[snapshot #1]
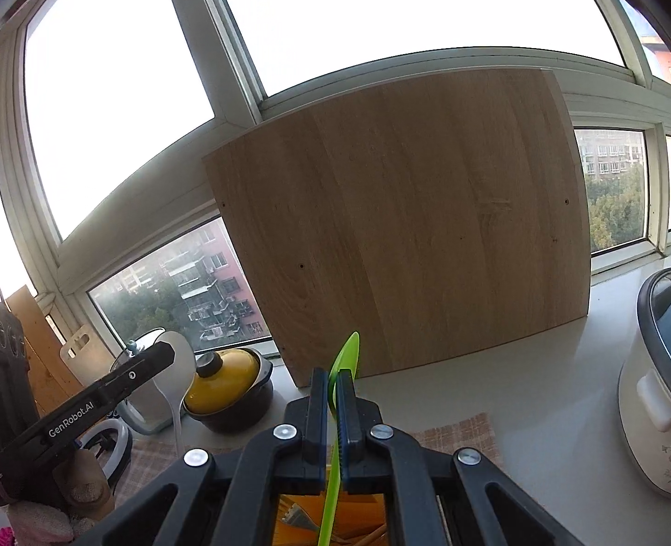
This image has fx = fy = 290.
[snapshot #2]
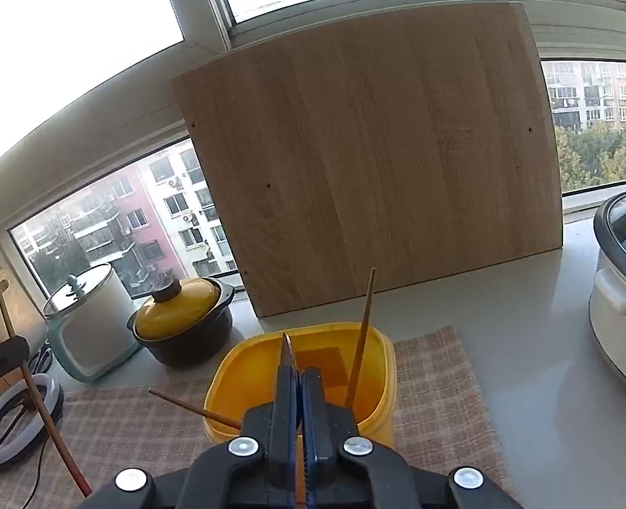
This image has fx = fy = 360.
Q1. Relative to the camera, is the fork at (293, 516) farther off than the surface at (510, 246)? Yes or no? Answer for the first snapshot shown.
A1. No.

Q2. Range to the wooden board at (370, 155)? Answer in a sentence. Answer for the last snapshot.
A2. Its depth is about 48.9 cm.

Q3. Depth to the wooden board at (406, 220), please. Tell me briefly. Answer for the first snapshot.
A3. 35.8 cm.

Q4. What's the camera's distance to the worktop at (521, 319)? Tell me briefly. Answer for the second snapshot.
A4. 41.7 cm, roughly.

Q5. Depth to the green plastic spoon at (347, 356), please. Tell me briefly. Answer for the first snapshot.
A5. 12.7 cm, roughly.

